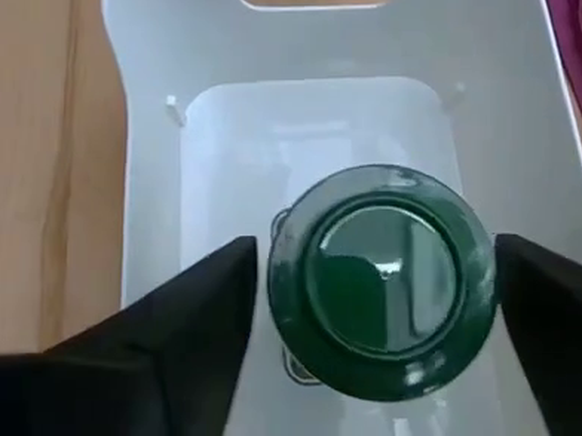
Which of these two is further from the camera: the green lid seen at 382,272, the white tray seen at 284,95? Probably the white tray.
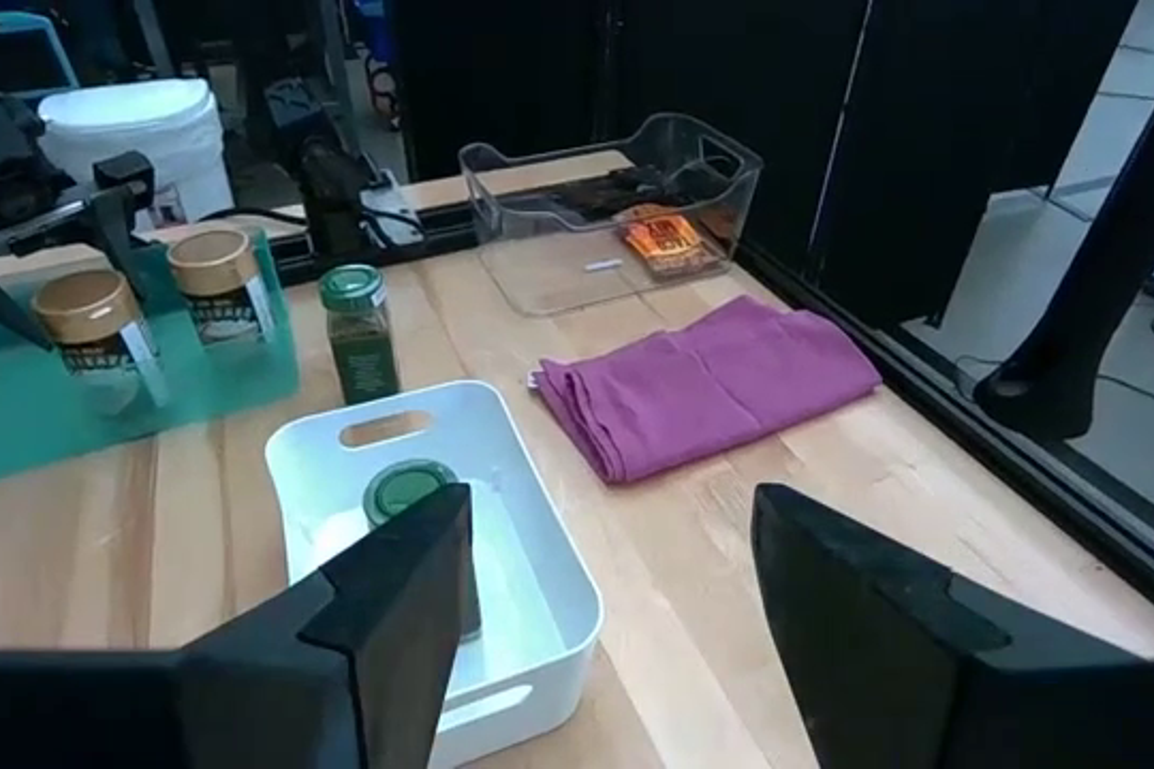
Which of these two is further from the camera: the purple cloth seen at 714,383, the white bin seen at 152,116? Probably the white bin.
